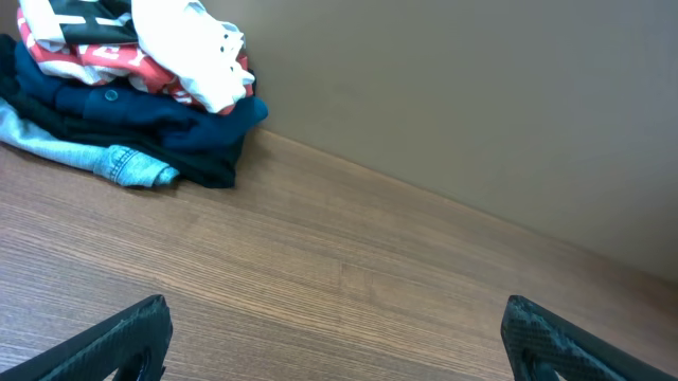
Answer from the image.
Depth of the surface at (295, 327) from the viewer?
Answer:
Roughly 0.291 m
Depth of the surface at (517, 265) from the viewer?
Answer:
Roughly 0.550 m
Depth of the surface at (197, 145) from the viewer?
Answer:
Roughly 0.383 m
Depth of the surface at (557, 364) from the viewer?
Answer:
Roughly 0.073 m
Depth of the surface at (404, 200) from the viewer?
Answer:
Roughly 0.581 m
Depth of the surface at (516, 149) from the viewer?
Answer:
Roughly 0.609 m
